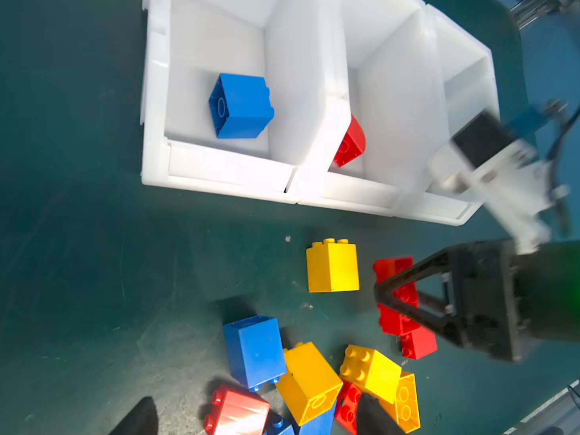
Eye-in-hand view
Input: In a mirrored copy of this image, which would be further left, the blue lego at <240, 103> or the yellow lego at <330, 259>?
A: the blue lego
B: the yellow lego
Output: B: the yellow lego
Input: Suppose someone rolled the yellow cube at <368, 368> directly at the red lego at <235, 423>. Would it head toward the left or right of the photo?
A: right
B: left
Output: B: left
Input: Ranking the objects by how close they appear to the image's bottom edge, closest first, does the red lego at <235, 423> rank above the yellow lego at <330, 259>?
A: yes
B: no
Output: A: yes
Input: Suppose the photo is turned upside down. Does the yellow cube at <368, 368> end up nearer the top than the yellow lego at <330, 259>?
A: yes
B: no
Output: A: yes
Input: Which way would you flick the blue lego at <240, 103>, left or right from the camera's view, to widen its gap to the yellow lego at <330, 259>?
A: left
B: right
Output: A: left
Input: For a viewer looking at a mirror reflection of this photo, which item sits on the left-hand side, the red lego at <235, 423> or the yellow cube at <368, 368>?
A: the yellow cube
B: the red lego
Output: A: the yellow cube
